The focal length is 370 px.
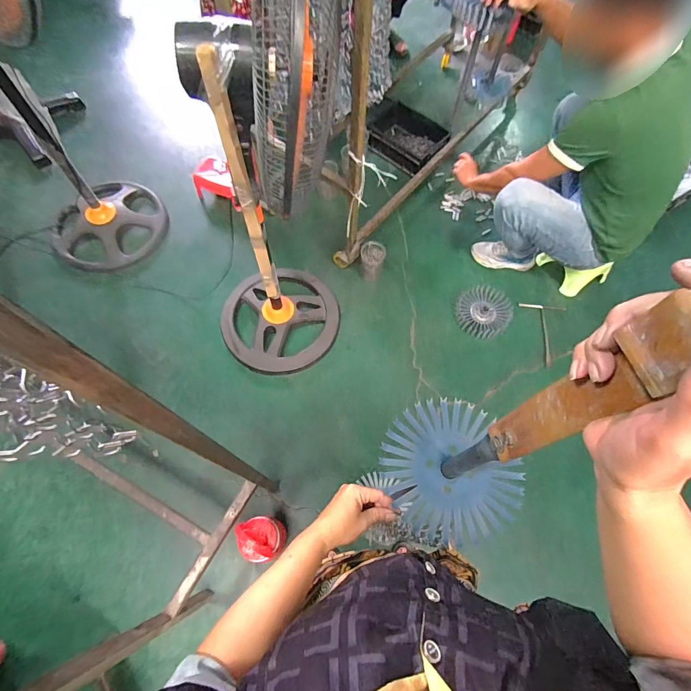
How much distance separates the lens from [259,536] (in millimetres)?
1014

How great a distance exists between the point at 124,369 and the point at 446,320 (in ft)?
4.331

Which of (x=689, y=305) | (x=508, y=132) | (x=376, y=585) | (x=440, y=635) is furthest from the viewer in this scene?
(x=508, y=132)

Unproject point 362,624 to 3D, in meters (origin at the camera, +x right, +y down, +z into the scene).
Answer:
(0.012, 0.207, 0.260)

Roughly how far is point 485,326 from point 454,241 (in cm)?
46.7

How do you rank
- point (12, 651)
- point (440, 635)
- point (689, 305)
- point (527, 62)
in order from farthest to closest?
point (527, 62) → point (12, 651) → point (440, 635) → point (689, 305)

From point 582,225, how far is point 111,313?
1879 millimetres

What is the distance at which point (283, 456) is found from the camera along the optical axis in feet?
4.420

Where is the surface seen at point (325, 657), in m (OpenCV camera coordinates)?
(-0.014, 0.211, 0.235)

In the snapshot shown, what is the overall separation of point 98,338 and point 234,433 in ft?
2.420

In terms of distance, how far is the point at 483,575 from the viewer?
116.6cm

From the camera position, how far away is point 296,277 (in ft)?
5.202

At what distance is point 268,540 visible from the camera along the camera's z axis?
1.016 m

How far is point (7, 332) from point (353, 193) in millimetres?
1217

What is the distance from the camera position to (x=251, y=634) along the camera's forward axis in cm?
35.0

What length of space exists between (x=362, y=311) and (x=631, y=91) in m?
1.031

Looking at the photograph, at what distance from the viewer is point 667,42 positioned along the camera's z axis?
104.7cm

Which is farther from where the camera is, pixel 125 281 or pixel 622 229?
pixel 125 281

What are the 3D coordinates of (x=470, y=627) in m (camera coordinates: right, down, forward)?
(0.092, 0.207, 0.258)

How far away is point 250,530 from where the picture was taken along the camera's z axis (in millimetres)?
1021

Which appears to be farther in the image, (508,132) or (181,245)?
(508,132)

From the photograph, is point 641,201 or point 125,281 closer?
point 641,201

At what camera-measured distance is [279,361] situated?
148.6cm
